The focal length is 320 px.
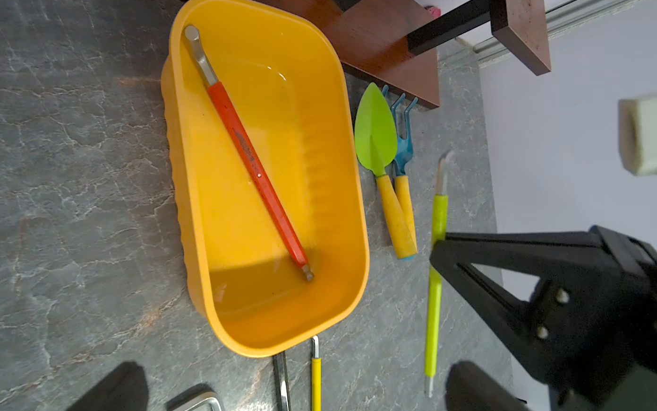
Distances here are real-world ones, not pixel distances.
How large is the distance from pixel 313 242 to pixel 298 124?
4.54 inches

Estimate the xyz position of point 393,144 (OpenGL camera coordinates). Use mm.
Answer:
(82, 77, -434)

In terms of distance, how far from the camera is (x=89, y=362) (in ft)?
0.641

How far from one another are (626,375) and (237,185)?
0.828ft

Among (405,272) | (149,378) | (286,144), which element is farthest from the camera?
(405,272)

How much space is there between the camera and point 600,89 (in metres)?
0.629

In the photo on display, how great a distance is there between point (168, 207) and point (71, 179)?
66 mm

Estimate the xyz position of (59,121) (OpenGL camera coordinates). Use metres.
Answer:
(-0.180, 0.052, -0.191)

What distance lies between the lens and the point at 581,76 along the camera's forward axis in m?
0.643

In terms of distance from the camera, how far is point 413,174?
49.5 cm

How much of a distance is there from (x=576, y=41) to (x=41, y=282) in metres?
0.854

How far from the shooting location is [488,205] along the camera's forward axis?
2.260ft

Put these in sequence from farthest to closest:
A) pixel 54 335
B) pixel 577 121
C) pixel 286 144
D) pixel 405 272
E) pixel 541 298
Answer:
pixel 577 121
pixel 405 272
pixel 286 144
pixel 54 335
pixel 541 298

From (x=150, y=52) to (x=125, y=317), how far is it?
0.190 meters

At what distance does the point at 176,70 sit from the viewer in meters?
0.188

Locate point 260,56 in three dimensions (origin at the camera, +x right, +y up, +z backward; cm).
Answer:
(-6.5, 13.0, -28.8)

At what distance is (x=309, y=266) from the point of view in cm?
32.0

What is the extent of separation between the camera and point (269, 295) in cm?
29.3

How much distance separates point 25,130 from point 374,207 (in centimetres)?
35.0

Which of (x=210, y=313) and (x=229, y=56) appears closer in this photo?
(x=210, y=313)

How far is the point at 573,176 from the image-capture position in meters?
0.652

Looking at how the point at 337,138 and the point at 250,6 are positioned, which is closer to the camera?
the point at 250,6

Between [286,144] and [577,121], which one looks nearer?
[286,144]
